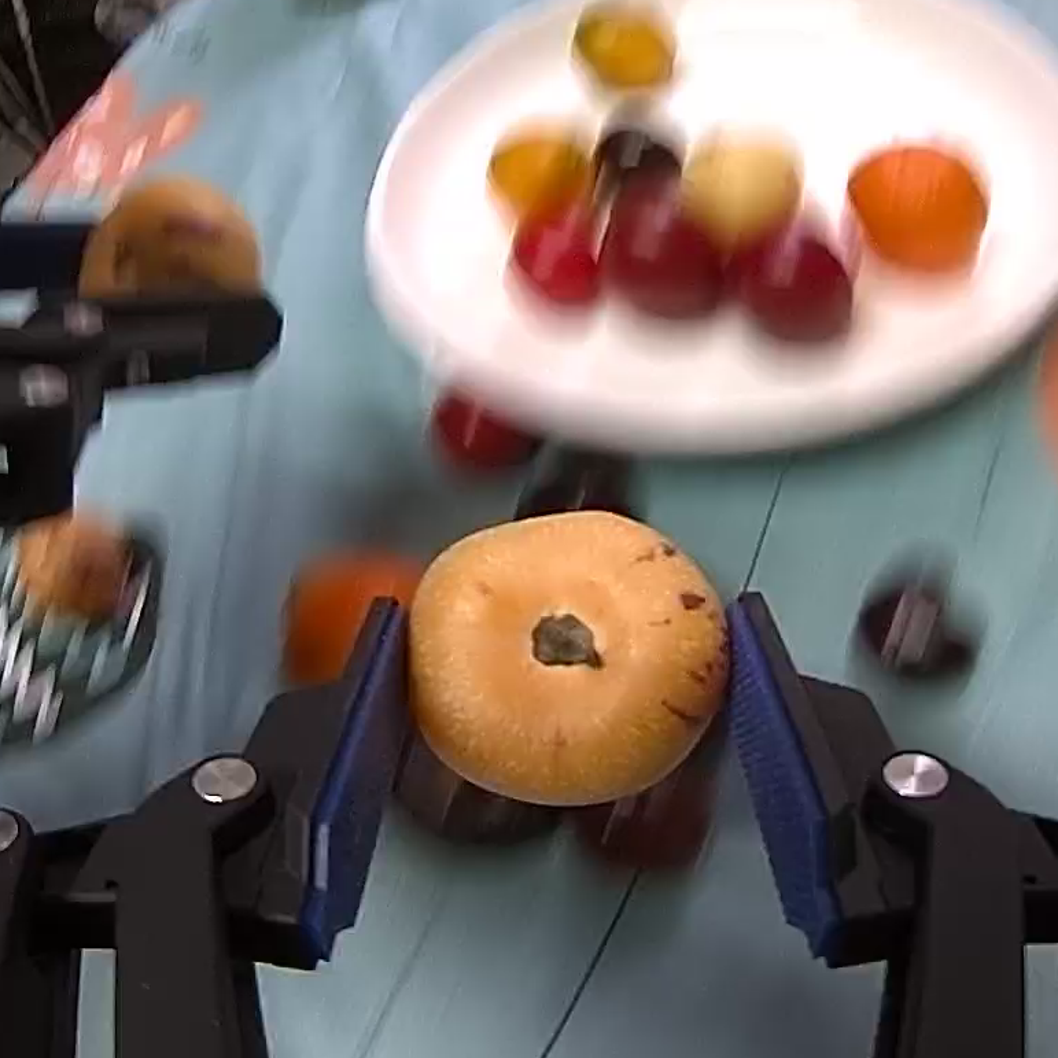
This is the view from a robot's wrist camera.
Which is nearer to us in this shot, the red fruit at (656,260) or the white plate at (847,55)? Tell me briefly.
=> The red fruit is nearer.
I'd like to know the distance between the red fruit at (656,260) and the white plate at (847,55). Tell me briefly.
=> I get 0.157m.
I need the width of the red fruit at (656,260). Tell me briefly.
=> The red fruit at (656,260): about 0.034m.
